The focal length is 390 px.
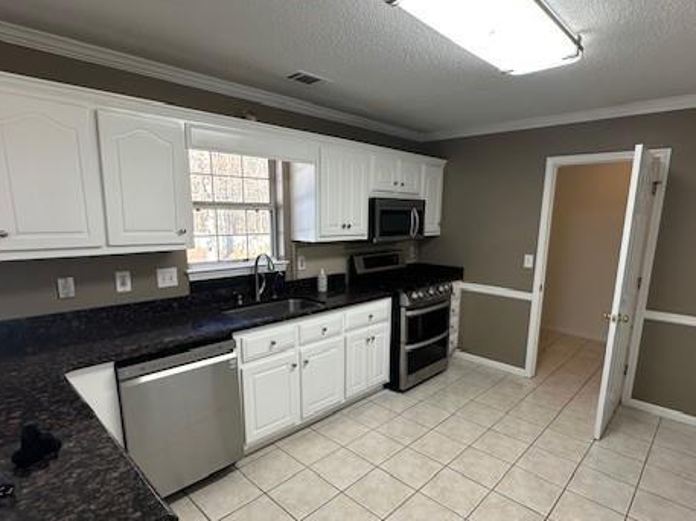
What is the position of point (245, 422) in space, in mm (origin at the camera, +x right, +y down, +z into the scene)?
(-642, 1037, 2440)

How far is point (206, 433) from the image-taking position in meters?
2.20

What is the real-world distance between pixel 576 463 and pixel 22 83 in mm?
3683

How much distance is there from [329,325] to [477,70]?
1.94m

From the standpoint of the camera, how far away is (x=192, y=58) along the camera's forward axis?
7.97 feet

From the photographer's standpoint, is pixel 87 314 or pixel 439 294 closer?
pixel 87 314

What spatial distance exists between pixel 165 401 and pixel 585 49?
290 cm

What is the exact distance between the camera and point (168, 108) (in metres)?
2.29

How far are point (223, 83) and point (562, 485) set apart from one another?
3.40 metres

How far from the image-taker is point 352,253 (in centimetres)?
383

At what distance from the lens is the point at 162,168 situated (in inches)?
90.7

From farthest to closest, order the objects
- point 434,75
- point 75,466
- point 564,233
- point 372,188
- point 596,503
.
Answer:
point 564,233 > point 372,188 > point 434,75 > point 596,503 > point 75,466

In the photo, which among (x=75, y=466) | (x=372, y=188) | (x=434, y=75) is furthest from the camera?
(x=372, y=188)

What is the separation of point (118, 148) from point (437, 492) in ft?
8.52

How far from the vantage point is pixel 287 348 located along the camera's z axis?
2621mm

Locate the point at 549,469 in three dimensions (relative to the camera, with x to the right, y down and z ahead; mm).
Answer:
(1302, 1354, 2356)

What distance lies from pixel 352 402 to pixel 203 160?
2.20 m

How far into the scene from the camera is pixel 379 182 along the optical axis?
3.60 meters

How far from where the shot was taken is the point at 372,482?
2267 millimetres

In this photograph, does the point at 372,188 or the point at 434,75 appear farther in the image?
the point at 372,188

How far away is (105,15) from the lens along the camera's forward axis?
1.96 m

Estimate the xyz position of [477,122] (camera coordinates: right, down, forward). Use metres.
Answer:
(1.29, -1.34, 3.89)

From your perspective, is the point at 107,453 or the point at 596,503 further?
the point at 596,503
